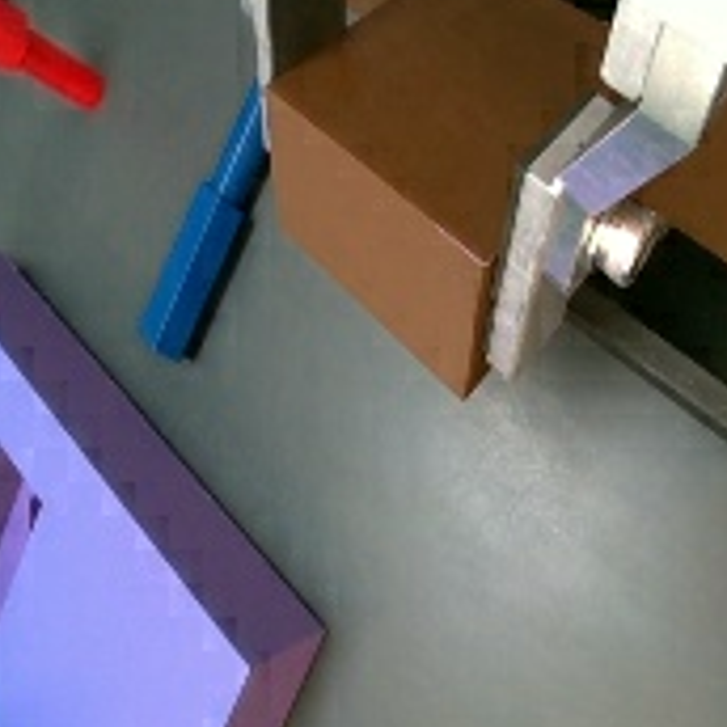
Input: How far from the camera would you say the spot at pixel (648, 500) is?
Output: 20.7 cm
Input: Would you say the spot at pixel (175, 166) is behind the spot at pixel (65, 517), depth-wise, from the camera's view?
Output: Yes
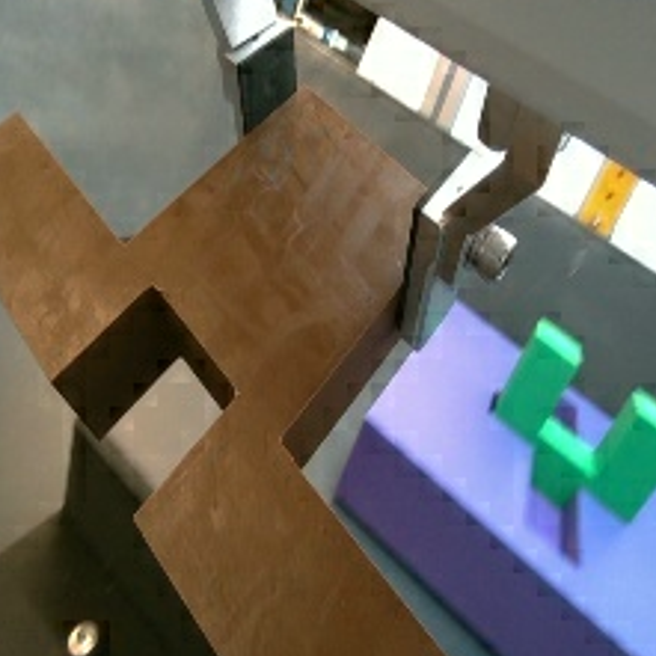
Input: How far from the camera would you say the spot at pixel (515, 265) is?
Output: 51.6 cm
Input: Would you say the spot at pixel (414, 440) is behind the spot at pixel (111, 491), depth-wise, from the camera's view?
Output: Yes
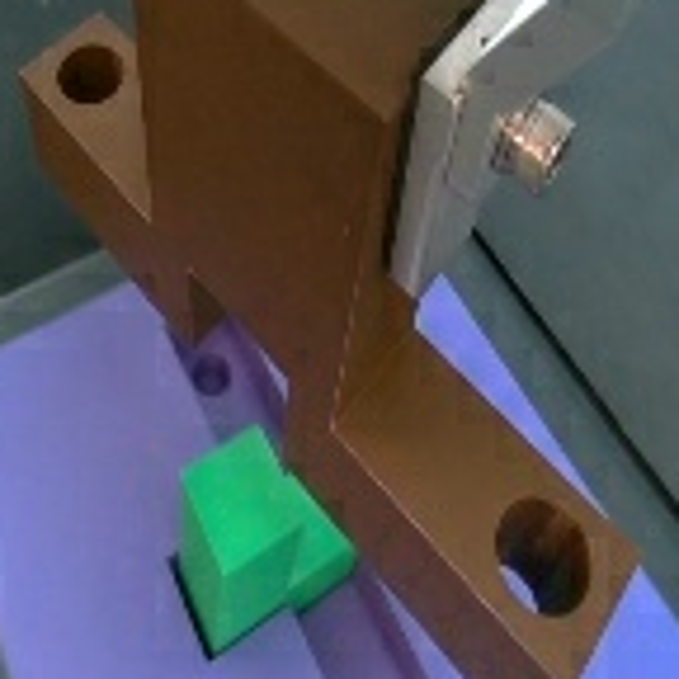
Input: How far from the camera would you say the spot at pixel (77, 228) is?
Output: 38.7 cm
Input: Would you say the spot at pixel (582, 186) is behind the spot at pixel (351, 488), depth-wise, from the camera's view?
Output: Yes
